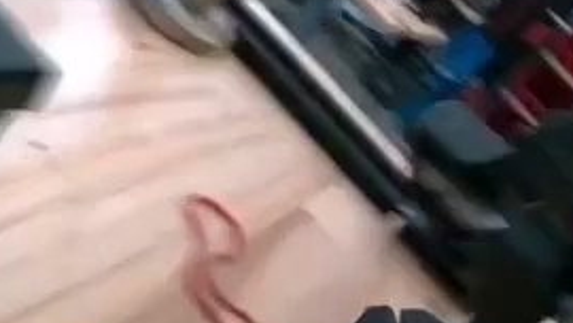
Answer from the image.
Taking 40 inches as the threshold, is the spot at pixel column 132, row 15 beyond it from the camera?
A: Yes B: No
B
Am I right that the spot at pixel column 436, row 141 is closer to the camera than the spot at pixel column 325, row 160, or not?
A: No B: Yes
B
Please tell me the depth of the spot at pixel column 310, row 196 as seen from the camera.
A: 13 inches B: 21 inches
B
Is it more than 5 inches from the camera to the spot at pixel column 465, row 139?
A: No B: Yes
B
